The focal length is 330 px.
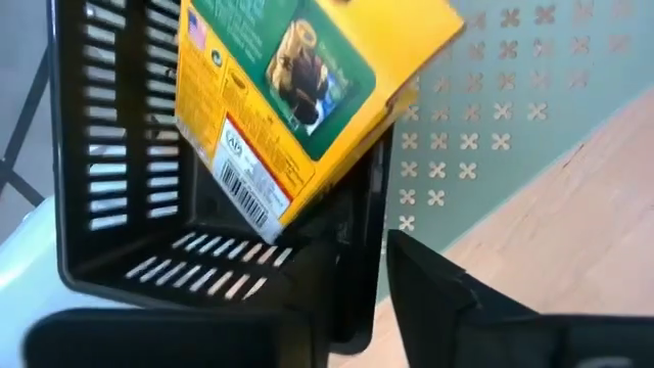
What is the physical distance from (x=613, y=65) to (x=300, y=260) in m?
0.286

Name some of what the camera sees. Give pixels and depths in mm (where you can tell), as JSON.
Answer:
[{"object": "black slotted plastic basket", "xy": [122, 204]}, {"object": "pale green perforated riser", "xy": [491, 92], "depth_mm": 261}, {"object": "yellow-green card box", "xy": [296, 92]}]

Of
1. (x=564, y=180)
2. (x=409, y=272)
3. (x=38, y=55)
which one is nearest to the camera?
(x=409, y=272)

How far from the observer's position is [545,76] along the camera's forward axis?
25.0 centimetres

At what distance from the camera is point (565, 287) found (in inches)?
10.37

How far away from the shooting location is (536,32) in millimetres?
248

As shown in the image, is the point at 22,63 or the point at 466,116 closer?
the point at 466,116

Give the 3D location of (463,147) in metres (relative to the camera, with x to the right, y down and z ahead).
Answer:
(0.110, -0.032, 0.271)

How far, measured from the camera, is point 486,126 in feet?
0.868

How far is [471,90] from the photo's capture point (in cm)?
26.4

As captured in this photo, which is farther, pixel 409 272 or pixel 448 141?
pixel 448 141

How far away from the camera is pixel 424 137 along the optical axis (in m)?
0.278

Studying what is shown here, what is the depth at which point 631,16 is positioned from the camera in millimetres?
233

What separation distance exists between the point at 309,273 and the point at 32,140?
1.979m

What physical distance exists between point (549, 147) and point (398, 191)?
4.77 inches

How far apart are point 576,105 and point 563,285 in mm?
142

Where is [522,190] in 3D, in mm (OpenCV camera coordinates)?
(154, 3, 263)

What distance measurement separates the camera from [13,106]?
151.3 cm
